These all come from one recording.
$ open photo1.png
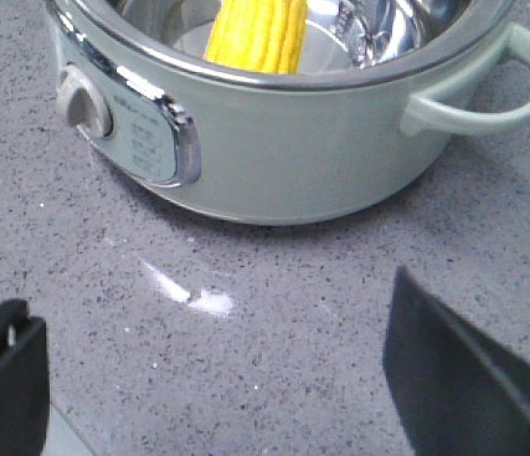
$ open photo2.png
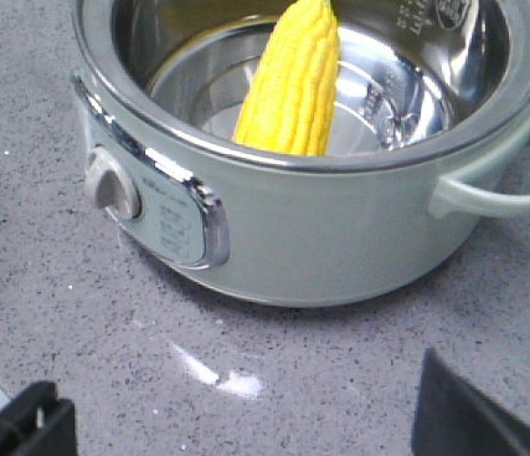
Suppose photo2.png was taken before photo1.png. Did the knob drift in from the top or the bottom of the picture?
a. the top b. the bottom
b
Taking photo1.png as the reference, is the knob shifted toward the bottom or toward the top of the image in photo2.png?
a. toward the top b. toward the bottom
b
